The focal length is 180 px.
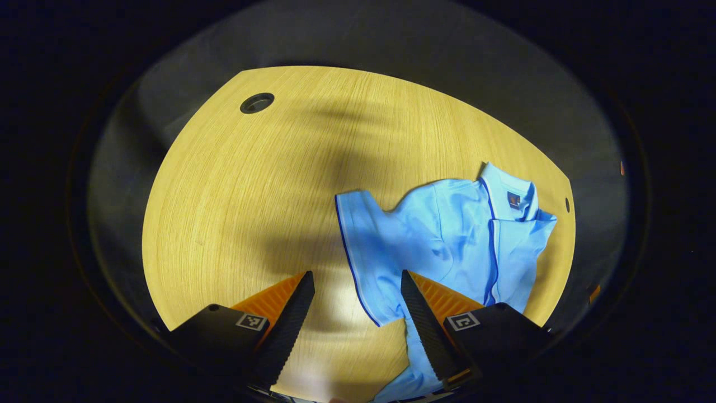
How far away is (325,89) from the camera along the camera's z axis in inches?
8.79

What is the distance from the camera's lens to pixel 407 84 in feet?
0.81

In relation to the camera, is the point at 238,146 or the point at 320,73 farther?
the point at 320,73

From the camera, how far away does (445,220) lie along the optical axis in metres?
0.20

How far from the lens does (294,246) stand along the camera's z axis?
0.18 metres

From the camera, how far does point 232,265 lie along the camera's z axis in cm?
16.0

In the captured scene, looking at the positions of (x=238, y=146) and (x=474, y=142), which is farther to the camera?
(x=474, y=142)

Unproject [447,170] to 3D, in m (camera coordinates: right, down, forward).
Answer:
(0.123, -0.054, 0.221)

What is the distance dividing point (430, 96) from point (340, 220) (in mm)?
293

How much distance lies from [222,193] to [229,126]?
12.0 cm

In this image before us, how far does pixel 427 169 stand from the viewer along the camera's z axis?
21.8 cm

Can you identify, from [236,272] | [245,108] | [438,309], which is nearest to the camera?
[438,309]

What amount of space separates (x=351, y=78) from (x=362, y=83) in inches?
0.96

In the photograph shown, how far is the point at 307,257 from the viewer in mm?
177

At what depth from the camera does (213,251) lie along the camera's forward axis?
158 mm

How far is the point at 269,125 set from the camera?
19.9 cm

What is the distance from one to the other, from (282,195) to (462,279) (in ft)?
0.80

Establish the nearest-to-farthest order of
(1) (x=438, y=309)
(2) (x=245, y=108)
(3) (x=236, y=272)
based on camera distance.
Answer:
(1) (x=438, y=309), (3) (x=236, y=272), (2) (x=245, y=108)

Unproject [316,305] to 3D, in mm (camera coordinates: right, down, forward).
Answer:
(-46, 126, 165)

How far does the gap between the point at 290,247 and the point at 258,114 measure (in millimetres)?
215

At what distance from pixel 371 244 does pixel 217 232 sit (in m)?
0.18

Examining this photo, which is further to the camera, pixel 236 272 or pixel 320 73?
pixel 320 73

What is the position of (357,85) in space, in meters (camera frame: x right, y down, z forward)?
(0.000, -0.225, 0.233)
